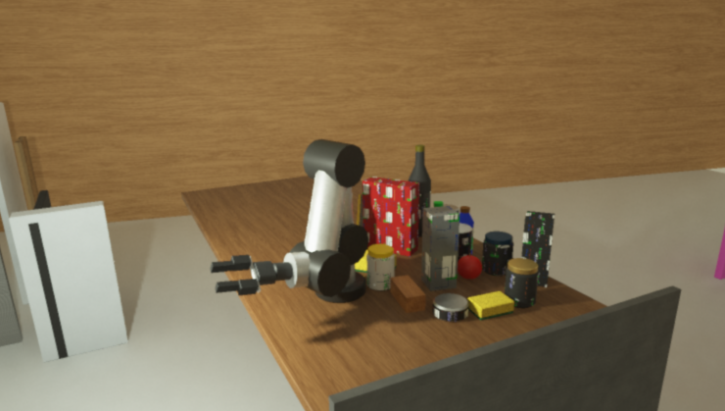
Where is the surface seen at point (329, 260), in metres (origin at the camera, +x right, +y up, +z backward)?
(-0.072, -0.121, -1.148)

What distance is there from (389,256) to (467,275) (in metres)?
0.23

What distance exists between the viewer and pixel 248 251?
5.410ft

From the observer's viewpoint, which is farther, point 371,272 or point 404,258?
point 404,258

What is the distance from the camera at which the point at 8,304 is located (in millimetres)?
2308

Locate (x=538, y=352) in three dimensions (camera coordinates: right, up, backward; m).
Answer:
(0.324, -0.271, -0.963)

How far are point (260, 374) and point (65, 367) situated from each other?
0.84m

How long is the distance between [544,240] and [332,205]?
1.851 feet

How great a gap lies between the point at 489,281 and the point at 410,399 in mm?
645

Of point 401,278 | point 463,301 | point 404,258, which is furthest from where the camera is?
point 404,258

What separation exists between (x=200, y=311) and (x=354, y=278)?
1.54 metres

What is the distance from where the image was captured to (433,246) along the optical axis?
1335 mm

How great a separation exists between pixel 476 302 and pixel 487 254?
237mm

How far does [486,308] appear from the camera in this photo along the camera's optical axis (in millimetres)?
1221

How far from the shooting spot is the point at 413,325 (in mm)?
1211

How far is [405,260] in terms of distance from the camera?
156.6 centimetres

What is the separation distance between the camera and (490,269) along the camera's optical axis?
145.1 centimetres

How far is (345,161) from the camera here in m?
1.21

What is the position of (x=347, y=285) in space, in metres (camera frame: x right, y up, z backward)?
(-0.039, -0.205, -1.331)

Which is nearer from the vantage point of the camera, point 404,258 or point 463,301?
point 463,301

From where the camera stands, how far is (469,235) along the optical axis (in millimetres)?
1496

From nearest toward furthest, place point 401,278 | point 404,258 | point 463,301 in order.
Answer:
point 463,301 → point 401,278 → point 404,258
